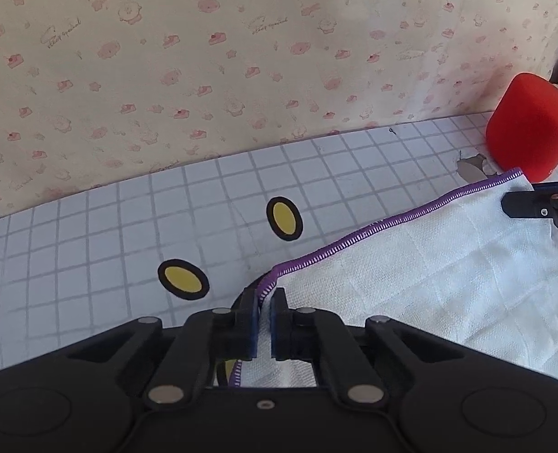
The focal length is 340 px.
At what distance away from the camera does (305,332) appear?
0.10 metres

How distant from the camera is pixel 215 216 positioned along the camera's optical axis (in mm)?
216

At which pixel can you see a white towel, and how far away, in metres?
[440,282], 0.186 metres

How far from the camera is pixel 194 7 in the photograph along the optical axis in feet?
0.47

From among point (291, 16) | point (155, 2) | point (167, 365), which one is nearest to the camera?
point (167, 365)

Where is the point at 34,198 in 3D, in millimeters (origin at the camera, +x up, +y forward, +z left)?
(20, 207, 184)

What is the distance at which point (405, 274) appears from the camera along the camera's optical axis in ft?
0.61

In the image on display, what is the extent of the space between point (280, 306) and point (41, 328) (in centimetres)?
15.8

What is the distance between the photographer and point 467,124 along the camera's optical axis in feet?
0.94

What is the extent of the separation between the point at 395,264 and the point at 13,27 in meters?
0.24

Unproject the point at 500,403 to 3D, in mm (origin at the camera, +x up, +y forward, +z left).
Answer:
(-36, 50, -45)

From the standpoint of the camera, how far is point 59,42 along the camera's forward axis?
12.5 cm

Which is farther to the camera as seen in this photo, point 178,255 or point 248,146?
point 248,146

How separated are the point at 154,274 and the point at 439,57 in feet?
0.84

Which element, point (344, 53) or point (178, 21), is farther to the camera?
point (344, 53)

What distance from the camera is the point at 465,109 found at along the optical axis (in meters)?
0.29

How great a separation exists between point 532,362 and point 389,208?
149 millimetres

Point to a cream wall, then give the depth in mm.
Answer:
(222, 32), 161 mm

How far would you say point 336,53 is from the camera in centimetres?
19.7
